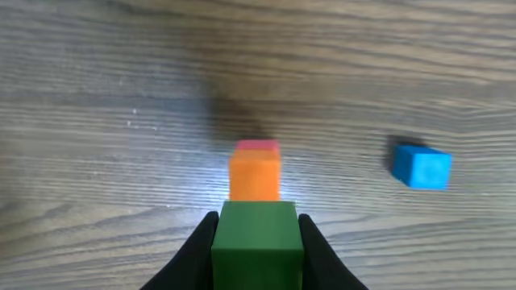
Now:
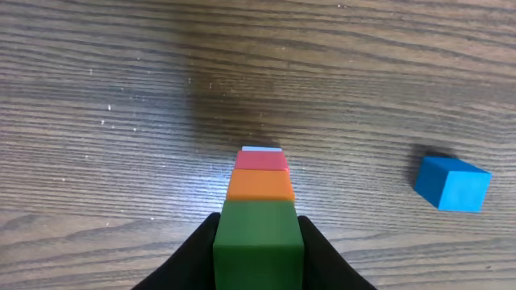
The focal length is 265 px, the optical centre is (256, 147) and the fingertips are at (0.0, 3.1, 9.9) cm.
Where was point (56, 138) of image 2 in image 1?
[91, 138]
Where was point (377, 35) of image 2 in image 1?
[349, 46]
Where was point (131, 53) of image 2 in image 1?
[153, 67]
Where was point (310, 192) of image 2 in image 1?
[303, 180]
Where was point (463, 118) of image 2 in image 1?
[428, 112]
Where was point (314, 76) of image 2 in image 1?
[301, 80]
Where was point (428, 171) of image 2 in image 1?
[401, 158]
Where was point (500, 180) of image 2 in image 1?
[465, 165]
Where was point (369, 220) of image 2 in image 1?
[355, 203]
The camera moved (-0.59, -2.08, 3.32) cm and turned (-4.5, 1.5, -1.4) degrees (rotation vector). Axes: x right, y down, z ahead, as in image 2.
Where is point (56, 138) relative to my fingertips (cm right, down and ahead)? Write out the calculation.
Match in image 1: (91, 138)
Lens distortion: small
Without the rotation = (91, 138) rotated by (4.5, -1.5, 1.4) degrees = (81, 113)
Shift in x = 81 - 56 = 25 px
Pixels from centre = 81 - 256 = -175 px
Depth = (focal length · move right - pixels from centre · move ahead) / shift = (265 · (-0.59) - (-175) · 3.32) / 25 = (-156.35 - (-581)) / 25 = 424.65 / 25 = 17.0 cm
Right of the camera ≈ -13.0 cm
Down from the camera ≈ -0.6 cm
From the fingertips = (right, down, depth) - fingertips = (-13.0, -0.6, 17.0) - (0.0, 3.1, 9.9) = (-13.0, -3.7, 7.1) cm
Between the fingers? no
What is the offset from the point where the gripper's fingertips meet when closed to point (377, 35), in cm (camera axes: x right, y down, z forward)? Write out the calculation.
Match in image 1: (349, 46)
Lens distortion: small
Without the rotation = (349, 46) rotated by (4.5, -1.5, 1.4) degrees = (347, 25)
Shift in x = 347 - 377 = -30 px
Pixels from centre = 347 - 256 = 91 px
Depth = (focal length · move right - pixels from centre · move ahead) / shift = (265 · (-0.59) - 91 · 3.32) / (-30) = (-156.35 - 302.12) / (-30) = -458.47 / (-30) = 15.3 cm
Right of the camera ≈ 7.1 cm
Down from the camera ≈ -6.6 cm
From the fingertips = (right, down, depth) - fingertips = (7.1, -6.6, 15.3) - (0.0, 3.1, 9.9) = (7.1, -9.7, 5.4) cm
Between the fingers? no
